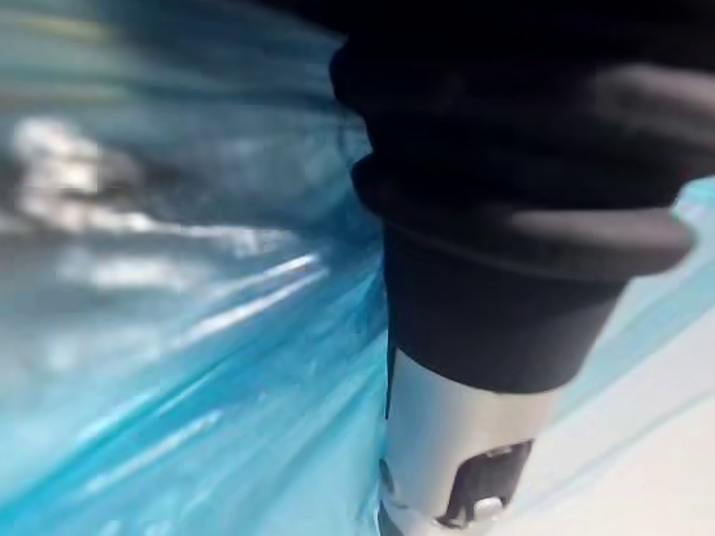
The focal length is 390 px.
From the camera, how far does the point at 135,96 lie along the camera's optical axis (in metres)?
0.094

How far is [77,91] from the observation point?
89 millimetres

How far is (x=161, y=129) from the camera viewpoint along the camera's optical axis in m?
0.098

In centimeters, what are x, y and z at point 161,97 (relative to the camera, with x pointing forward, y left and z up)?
(9.7, 4.9, 4.2)

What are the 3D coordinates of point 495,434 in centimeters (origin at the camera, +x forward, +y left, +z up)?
(8.8, -3.0, -3.7)

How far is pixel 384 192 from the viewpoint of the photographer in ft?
0.241

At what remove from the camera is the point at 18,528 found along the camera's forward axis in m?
0.086

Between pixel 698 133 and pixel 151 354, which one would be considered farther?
pixel 151 354

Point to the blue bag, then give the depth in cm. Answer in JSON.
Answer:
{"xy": [152, 330], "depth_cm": 10.0}

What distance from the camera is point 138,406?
100 millimetres

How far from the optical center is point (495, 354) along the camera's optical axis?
3.06 inches

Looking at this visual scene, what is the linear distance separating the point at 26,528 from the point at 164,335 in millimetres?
49

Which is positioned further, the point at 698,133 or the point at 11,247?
the point at 11,247

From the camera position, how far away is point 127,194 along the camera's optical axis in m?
0.096

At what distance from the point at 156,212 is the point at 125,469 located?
0.065 metres

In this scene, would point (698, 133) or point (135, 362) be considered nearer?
point (698, 133)

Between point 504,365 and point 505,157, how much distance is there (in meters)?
0.041
